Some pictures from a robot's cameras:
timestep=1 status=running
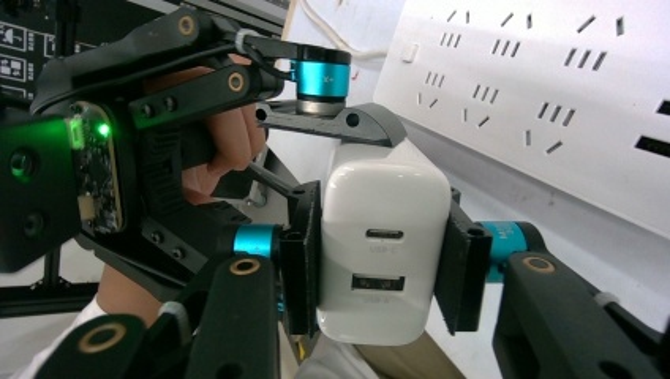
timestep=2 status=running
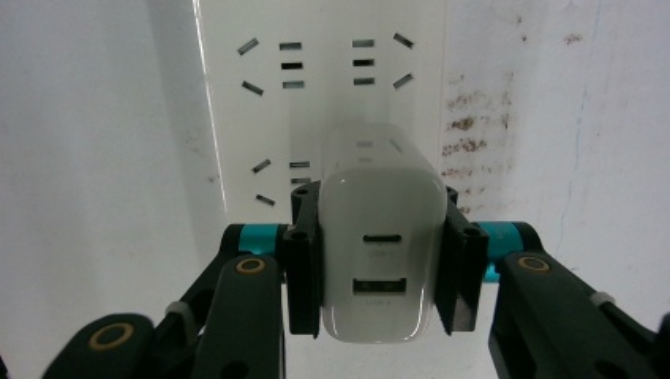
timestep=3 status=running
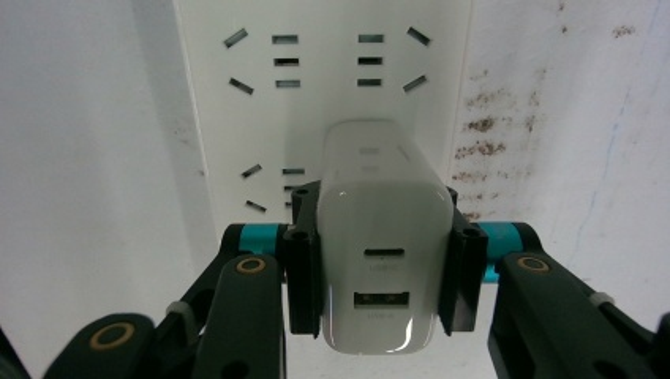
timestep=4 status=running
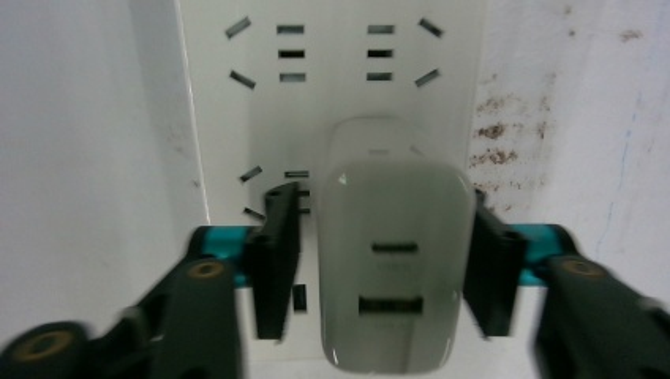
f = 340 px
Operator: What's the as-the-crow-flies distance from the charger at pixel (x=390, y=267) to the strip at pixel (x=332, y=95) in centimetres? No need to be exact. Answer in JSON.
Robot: {"result_cm": 5}
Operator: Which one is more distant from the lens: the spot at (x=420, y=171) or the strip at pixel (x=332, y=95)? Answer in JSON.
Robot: {"result": "strip at pixel (x=332, y=95)"}
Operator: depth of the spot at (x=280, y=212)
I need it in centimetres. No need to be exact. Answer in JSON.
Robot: {"result_cm": 8}
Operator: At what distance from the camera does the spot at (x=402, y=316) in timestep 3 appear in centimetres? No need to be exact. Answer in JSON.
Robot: {"result_cm": 8}
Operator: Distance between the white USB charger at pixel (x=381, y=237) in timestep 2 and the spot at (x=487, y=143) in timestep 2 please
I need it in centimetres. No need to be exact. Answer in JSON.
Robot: {"result_cm": 11}
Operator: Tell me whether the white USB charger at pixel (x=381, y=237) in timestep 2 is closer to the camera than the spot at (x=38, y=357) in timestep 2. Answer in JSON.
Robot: {"result": true}
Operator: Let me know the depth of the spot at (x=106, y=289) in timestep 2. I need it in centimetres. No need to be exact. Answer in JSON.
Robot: {"result_cm": 17}
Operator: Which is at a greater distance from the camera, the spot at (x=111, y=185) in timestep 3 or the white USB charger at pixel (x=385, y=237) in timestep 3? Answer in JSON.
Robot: {"result": "spot at (x=111, y=185) in timestep 3"}
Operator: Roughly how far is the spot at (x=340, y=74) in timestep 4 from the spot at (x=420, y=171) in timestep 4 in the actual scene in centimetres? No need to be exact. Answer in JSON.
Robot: {"result_cm": 5}
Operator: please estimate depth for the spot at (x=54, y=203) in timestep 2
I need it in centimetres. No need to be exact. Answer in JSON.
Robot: {"result_cm": 15}
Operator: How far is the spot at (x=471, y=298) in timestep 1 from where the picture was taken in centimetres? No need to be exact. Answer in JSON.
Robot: {"result_cm": 10}
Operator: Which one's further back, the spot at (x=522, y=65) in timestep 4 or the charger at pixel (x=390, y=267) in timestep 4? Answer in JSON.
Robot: {"result": "spot at (x=522, y=65) in timestep 4"}
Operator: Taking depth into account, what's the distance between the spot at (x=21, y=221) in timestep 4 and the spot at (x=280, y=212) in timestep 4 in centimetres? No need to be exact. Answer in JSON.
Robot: {"result_cm": 13}
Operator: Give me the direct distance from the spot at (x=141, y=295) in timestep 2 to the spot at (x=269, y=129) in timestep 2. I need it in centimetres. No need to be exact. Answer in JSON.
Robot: {"result_cm": 12}
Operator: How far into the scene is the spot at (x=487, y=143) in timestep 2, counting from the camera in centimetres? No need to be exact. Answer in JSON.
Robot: {"result_cm": 16}
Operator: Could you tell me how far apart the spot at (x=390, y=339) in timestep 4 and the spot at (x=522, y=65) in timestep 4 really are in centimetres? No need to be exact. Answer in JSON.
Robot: {"result_cm": 11}
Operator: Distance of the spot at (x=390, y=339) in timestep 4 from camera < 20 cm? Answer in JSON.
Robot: {"result": true}
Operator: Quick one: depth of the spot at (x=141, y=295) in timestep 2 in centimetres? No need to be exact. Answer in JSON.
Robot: {"result_cm": 17}
